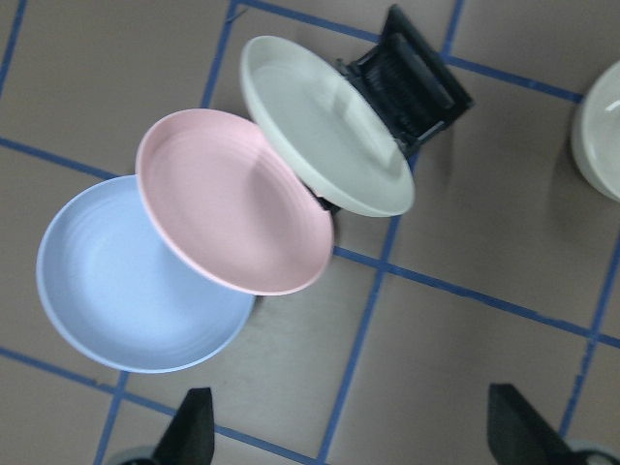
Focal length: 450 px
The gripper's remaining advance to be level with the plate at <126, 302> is 30 cm.
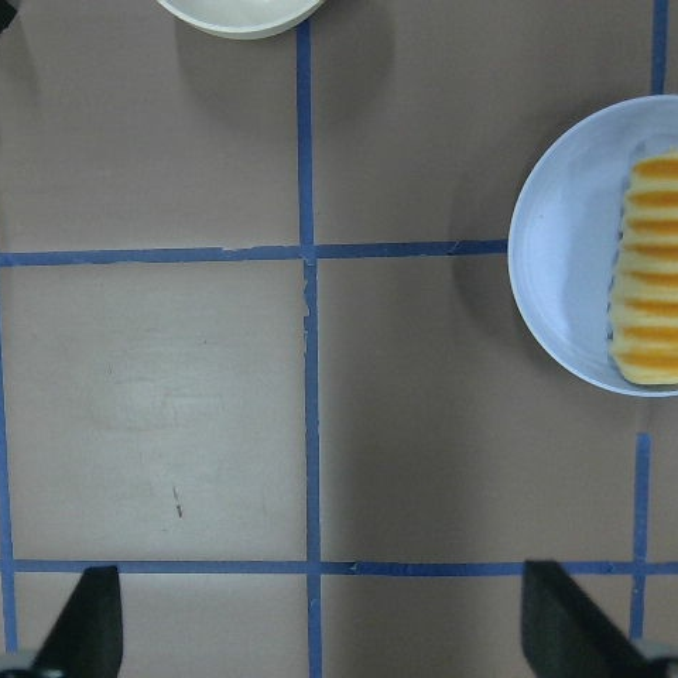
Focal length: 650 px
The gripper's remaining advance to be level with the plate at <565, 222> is 32 cm.
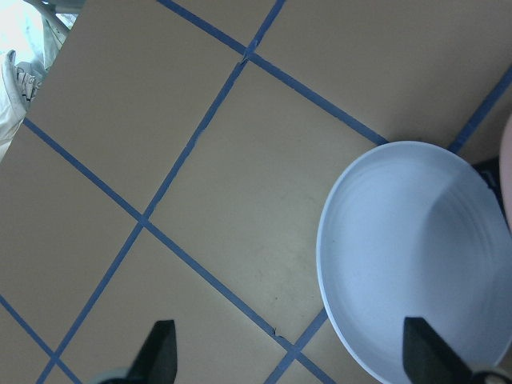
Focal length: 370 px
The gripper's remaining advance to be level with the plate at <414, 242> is 19 cm.
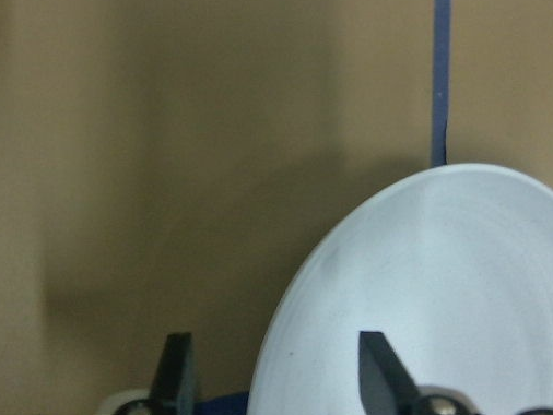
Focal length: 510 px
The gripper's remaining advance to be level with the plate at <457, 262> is 8 cm.
